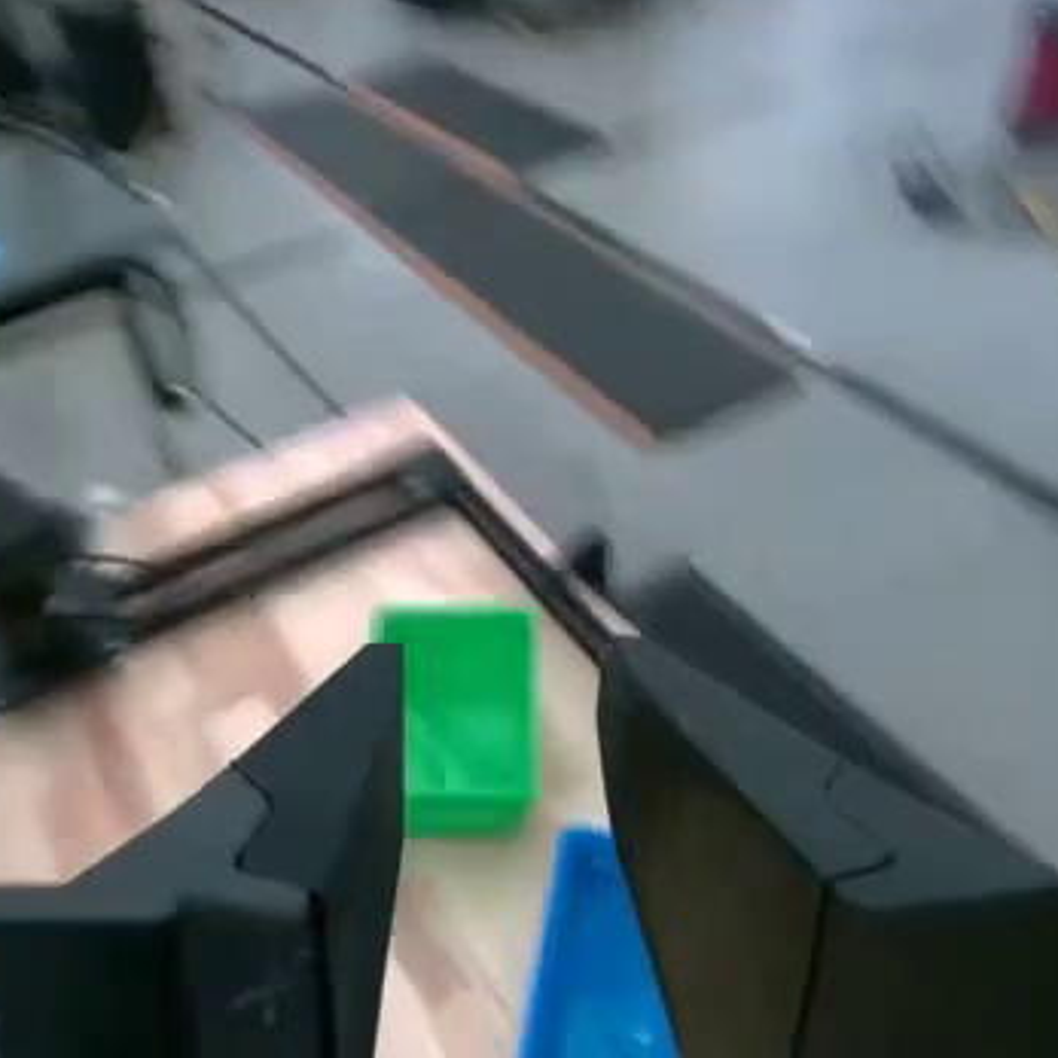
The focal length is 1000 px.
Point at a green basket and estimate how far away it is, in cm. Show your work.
Position in the image: (468, 644)
Edge pixels: (453, 606), (458, 835)
Apparent size = √((458 − 453)² + (835 − 606)²) = 229 px
Actual size ≈ 15.2 cm
Distance = focal length × actual size / apparent size = 1000 × 15.2 / 229 = 66.4 cm
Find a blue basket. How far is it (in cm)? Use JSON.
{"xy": [596, 1016], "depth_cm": 54.1}
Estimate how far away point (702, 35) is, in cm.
426.3
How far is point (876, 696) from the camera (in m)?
1.711
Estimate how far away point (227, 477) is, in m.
0.967
